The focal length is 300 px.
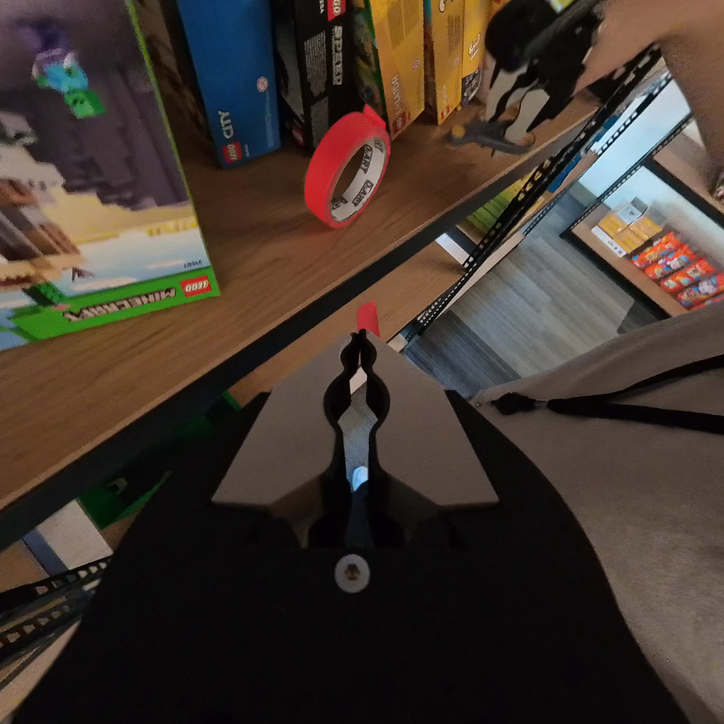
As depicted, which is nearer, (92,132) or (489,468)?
(489,468)

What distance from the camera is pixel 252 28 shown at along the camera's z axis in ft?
0.804

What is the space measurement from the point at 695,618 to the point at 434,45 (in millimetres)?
513

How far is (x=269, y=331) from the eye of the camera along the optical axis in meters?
0.269

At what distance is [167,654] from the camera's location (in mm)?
42

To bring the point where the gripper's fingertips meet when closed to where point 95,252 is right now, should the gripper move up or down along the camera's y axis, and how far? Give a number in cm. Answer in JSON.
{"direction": "up", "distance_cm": 5.1}

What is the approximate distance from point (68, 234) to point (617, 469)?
0.378 meters

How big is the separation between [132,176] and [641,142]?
336.8 centimetres

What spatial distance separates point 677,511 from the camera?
0.182 m

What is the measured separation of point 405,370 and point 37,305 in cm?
23.9

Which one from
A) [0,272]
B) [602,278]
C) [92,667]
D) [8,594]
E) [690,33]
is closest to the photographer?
[92,667]

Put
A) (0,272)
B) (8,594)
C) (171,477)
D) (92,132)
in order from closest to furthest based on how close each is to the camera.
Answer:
(171,477), (92,132), (0,272), (8,594)

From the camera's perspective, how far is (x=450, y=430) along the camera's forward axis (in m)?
0.082

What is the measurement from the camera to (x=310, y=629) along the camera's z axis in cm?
4.4

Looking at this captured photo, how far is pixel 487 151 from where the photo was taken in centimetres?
45.4

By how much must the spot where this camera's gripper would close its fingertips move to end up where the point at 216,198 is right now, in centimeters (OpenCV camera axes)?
(-14.6, -15.0, 15.4)

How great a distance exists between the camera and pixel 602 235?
2349mm

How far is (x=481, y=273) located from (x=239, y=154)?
1.849m

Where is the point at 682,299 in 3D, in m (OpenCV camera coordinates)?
(2.417, -0.470, 2.289)

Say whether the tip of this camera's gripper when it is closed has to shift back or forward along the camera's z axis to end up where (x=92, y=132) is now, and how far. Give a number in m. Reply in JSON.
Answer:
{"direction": "back", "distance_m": 0.019}

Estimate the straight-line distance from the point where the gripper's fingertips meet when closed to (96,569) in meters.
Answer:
0.643

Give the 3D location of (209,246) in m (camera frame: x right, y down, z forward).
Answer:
(-0.142, -0.107, 0.283)

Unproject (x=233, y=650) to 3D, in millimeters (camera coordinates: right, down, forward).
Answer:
(-18, 40, 42)

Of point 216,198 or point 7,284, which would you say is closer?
point 7,284

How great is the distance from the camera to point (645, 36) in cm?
29.9

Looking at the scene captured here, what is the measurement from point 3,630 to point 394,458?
0.674m

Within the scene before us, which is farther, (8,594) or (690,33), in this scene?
(8,594)
